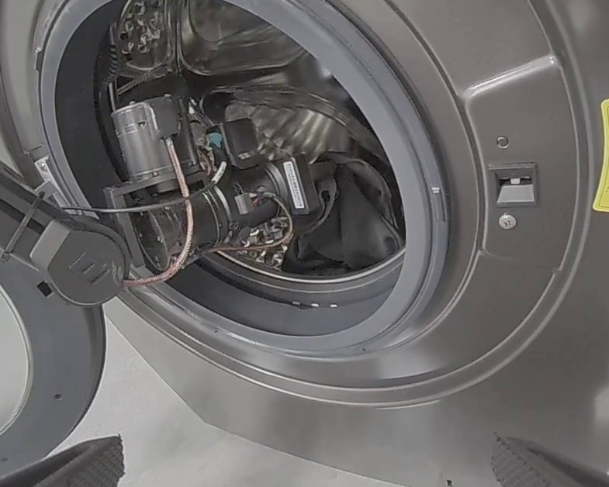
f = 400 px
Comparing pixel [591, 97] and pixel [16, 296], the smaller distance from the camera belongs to pixel [591, 97].
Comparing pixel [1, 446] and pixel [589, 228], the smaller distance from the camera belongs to pixel [589, 228].
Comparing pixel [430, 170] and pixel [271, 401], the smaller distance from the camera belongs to pixel [430, 170].
